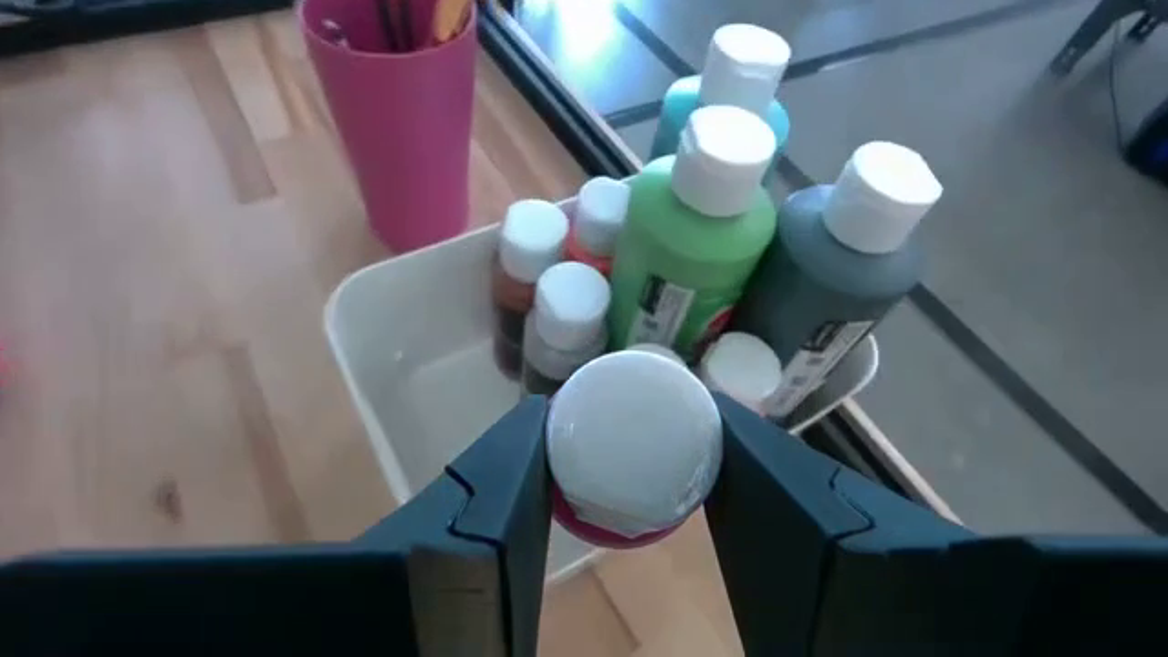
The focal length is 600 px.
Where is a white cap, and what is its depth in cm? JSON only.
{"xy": [886, 192], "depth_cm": 16.9}
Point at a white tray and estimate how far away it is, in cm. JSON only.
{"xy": [407, 309], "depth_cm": 26.5}
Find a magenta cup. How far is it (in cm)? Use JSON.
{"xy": [398, 93], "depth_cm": 25.9}
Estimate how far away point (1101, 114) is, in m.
2.072
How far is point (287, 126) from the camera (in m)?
0.400
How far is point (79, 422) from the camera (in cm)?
27.3
